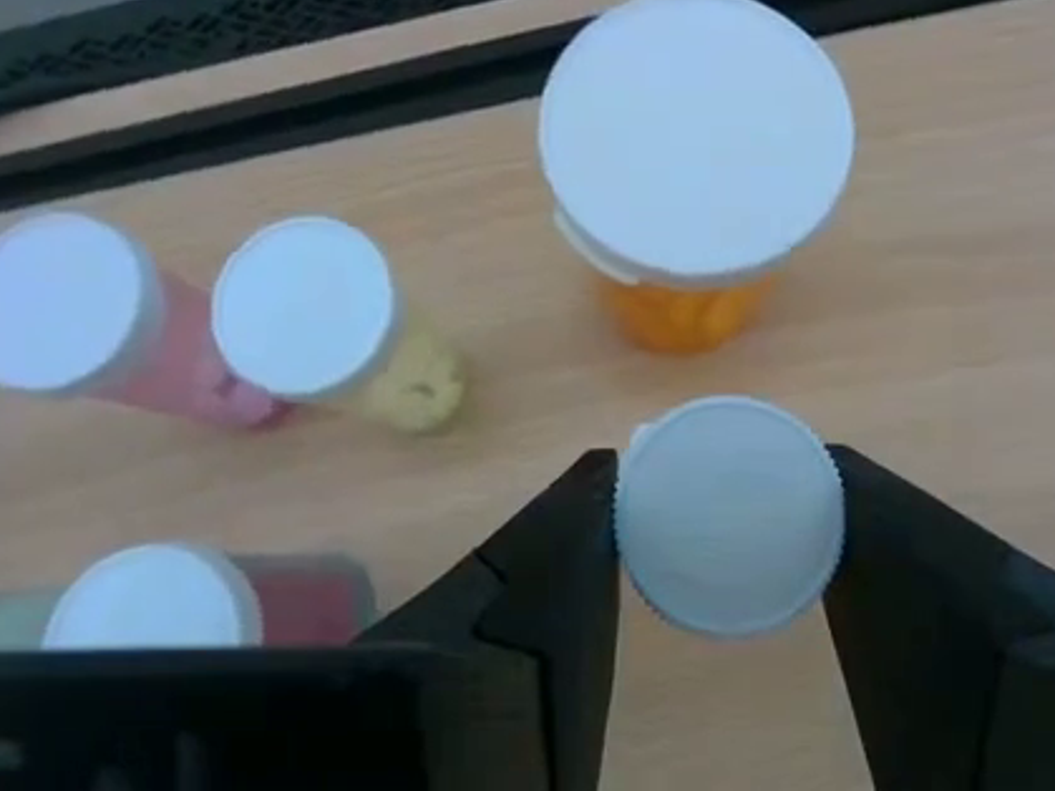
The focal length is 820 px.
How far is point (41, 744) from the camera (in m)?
0.036
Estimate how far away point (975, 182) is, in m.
0.187
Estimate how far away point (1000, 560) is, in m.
0.072
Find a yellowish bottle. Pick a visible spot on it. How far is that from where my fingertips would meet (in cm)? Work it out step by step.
Where the fingertips would meet: at (712, 488), depth: about 11.0 cm
Yellowish bottle: at (693, 102), depth: about 12.0 cm
Forward = object depth - fingertip depth = 12.0 - 11.0 = 1.0 cm
Right of the fingertips: about -0.2 cm
Down from the fingertips: about -5.5 cm
Straight-line distance = sqrt(forward^2 + right^2 + down^2) = sqrt(1.0^2 + (-0.2)^2 + (-5.5)^2) = 5.6 cm
